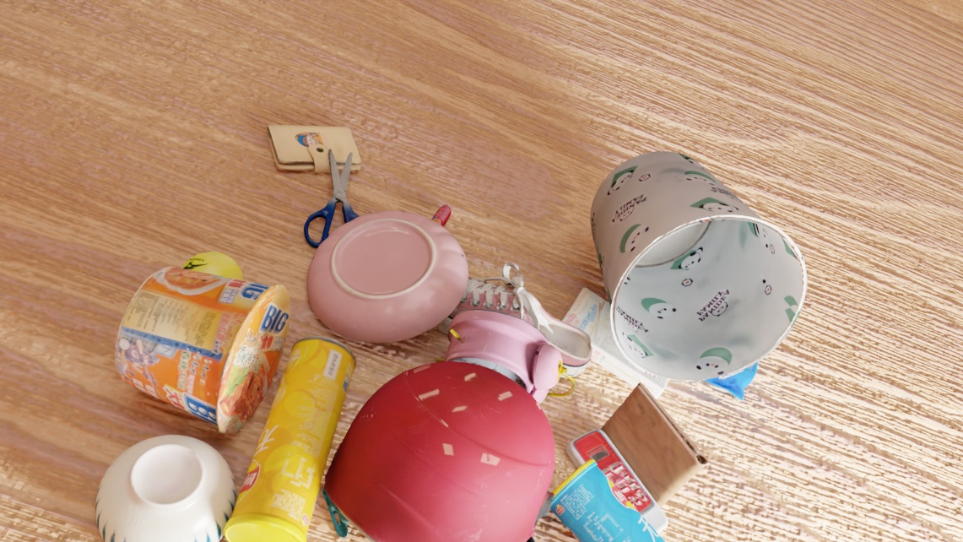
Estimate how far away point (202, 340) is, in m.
0.691
